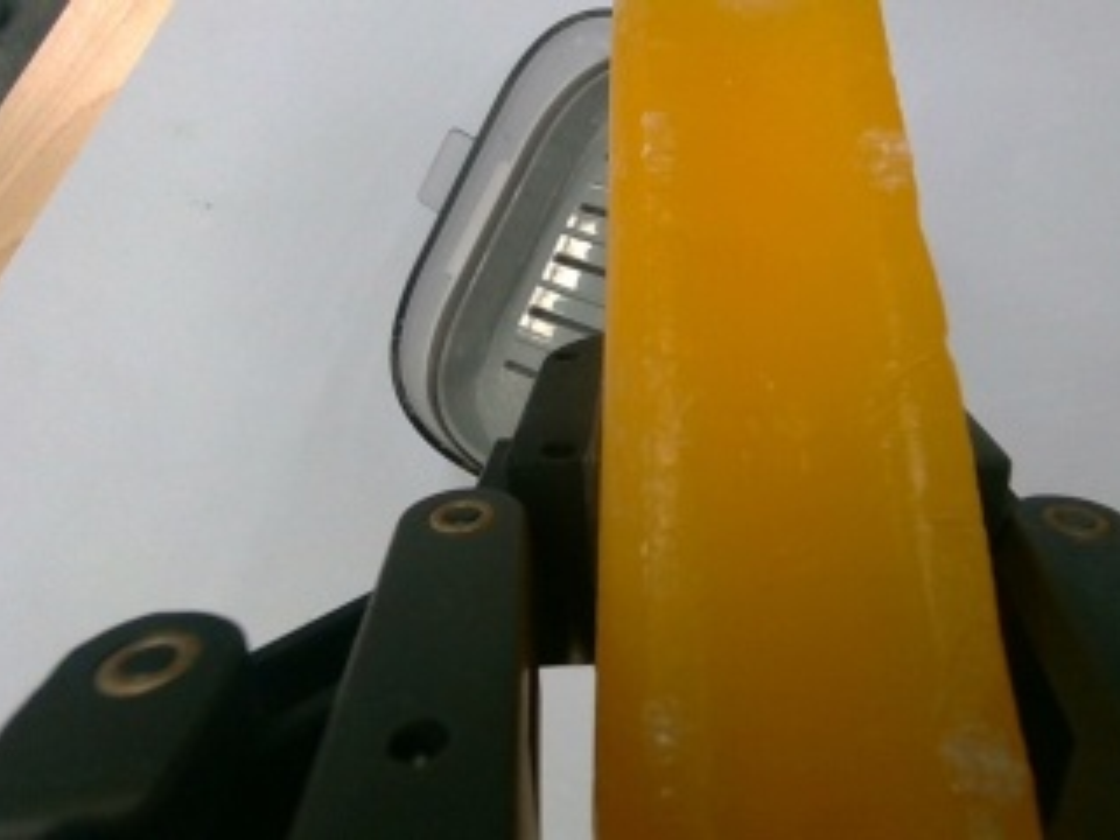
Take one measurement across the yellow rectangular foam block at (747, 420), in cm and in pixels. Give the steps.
Real size ≈ 3.5 cm
Opposite edges: (603, 420), (964, 420)
Apparent size = 964 - 603 = 361 px
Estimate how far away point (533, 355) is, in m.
0.205
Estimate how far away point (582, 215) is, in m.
0.212
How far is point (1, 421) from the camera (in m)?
0.251
